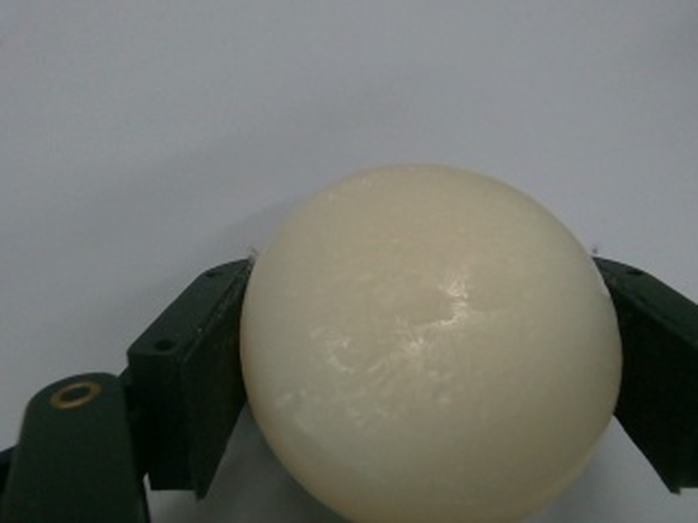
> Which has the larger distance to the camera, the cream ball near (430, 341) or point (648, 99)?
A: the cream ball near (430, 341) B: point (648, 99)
B
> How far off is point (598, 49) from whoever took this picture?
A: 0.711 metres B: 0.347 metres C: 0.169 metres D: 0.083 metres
C
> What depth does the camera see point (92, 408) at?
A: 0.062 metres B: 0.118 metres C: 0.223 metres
A
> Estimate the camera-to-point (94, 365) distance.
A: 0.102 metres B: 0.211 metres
A
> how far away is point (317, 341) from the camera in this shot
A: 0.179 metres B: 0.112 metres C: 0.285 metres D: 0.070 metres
D
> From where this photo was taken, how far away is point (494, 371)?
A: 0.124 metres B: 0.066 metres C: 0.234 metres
B
